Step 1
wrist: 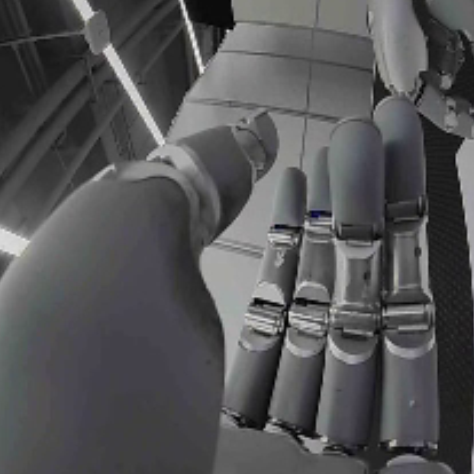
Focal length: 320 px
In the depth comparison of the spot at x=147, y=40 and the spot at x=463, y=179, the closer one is the spot at x=463, y=179.
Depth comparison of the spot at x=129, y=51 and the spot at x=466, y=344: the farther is the spot at x=129, y=51.
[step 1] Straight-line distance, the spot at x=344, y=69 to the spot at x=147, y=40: 3.1 metres.
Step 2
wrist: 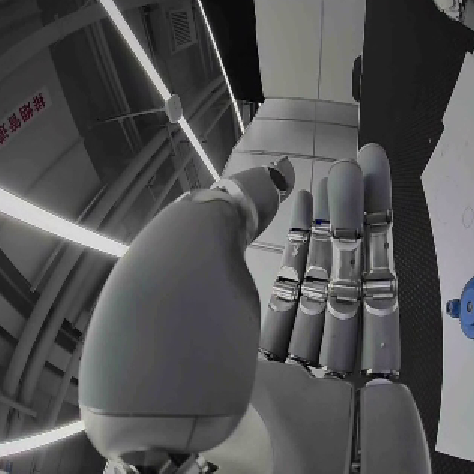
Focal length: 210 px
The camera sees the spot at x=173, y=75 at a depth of 3.3 metres.
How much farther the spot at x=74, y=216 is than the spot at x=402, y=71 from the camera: 1.5 metres.
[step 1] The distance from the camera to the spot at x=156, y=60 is 4.2 metres.
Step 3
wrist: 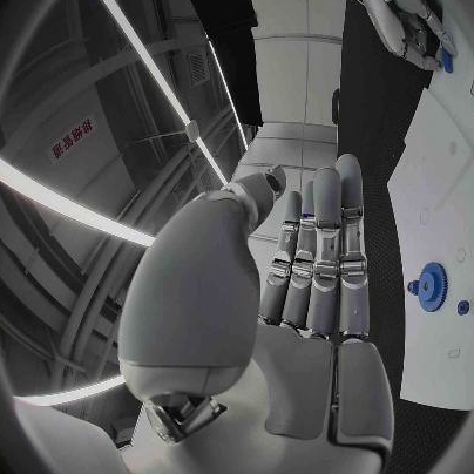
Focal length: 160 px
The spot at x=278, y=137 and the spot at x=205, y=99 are 2.8 metres apart.
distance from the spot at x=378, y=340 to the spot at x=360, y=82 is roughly 0.7 metres
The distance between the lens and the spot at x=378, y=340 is 0.2 metres.
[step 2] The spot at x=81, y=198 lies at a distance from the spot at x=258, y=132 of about 2.1 metres.
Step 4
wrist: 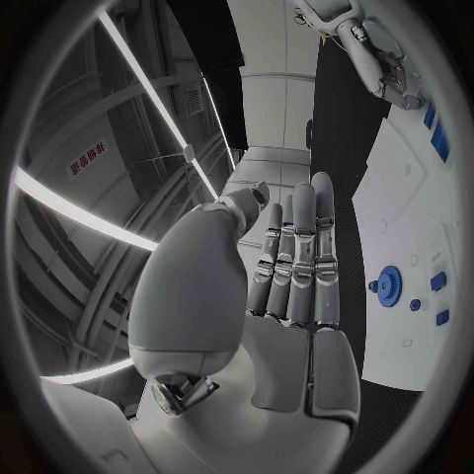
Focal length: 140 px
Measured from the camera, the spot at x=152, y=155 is 2.2 metres away.
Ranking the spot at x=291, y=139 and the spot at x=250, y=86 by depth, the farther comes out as the spot at x=291, y=139.
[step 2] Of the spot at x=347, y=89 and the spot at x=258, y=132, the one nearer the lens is the spot at x=347, y=89.
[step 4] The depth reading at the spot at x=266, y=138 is 1.5 metres.
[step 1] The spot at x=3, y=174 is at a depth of 1.9 metres.
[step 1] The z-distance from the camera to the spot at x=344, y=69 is 2.0 metres.
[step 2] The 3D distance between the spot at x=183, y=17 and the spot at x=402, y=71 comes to 3.9 metres.
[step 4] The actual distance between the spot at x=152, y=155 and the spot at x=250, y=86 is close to 2.1 metres.
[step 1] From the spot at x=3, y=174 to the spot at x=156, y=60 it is 2.9 metres.
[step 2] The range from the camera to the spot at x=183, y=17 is 2.8 metres.
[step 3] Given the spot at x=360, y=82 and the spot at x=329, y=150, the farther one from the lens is the spot at x=329, y=150.
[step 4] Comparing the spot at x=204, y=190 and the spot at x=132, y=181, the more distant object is the spot at x=204, y=190.
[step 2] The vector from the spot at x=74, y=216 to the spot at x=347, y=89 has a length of 2.8 metres.
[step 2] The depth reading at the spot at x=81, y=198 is 2.0 metres.
